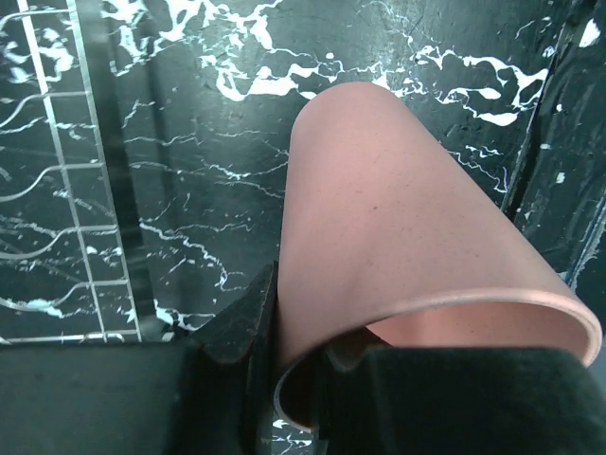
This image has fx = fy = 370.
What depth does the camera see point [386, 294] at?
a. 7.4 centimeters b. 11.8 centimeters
a

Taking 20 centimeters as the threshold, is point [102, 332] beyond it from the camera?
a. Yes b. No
a

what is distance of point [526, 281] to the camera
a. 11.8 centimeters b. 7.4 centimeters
b

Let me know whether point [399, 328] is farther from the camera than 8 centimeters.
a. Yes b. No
a

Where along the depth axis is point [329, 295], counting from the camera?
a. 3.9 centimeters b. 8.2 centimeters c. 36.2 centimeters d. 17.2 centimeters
b

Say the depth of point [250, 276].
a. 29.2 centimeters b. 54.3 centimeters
a

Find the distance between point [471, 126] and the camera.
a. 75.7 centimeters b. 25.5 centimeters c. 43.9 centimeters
b

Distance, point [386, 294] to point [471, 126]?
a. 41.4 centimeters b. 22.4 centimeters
b

